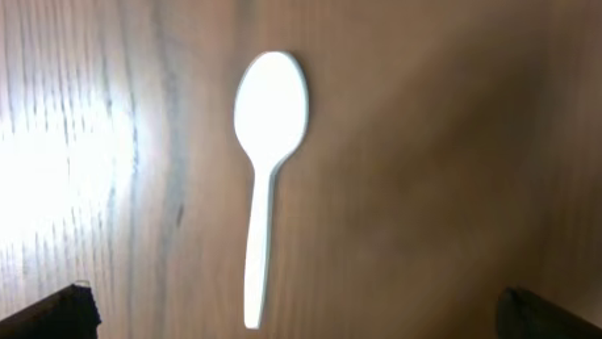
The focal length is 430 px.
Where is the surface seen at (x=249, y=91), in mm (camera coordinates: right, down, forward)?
(-30, -45, 244)

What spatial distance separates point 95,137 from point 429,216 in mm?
211

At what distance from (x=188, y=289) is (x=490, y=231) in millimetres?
197

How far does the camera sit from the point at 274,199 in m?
0.264

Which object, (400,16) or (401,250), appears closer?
(400,16)

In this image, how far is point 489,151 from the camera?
0.272 meters

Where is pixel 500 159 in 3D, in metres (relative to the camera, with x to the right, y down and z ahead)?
(0.127, -0.006, 0.273)

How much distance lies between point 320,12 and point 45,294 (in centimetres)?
24.0

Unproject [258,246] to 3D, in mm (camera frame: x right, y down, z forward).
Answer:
(-27, 47, 266)

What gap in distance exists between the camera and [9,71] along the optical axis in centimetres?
23.9

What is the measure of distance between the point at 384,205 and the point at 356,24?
11.2 centimetres

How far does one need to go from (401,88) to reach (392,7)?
49 millimetres

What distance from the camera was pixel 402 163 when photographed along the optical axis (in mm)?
268

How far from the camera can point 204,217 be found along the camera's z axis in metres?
0.262

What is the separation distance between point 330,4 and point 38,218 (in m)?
0.217

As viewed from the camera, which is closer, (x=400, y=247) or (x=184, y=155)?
(x=184, y=155)

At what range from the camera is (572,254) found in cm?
28.8

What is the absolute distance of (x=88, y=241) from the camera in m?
0.258

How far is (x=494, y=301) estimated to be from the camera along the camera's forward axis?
0.944ft

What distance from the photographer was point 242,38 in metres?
0.248
